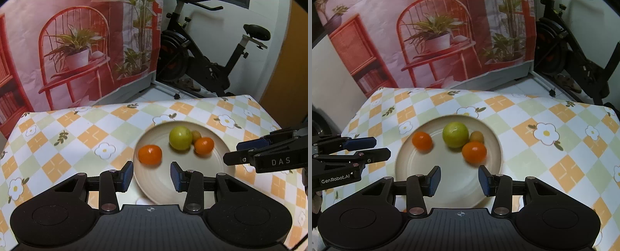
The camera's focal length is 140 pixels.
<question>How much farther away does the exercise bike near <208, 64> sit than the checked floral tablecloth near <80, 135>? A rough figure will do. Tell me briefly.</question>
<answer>The exercise bike near <208, 64> is farther by 59 centimetres.</answer>
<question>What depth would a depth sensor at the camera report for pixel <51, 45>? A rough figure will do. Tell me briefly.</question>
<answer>It's roughly 44 centimetres from the lens.</answer>
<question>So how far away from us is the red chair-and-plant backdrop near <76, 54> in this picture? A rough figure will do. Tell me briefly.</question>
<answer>Roughly 58 centimetres from the viewpoint.</answer>
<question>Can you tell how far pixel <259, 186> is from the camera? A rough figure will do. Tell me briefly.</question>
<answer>About 23 centimetres from the camera.</answer>
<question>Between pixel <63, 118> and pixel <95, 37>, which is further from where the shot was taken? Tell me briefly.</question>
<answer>Pixel <95, 37> is the farther one.</answer>
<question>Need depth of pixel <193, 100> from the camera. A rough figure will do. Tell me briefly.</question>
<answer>The depth is 44 centimetres.</answer>
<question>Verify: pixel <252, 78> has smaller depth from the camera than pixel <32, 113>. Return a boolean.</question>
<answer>False</answer>
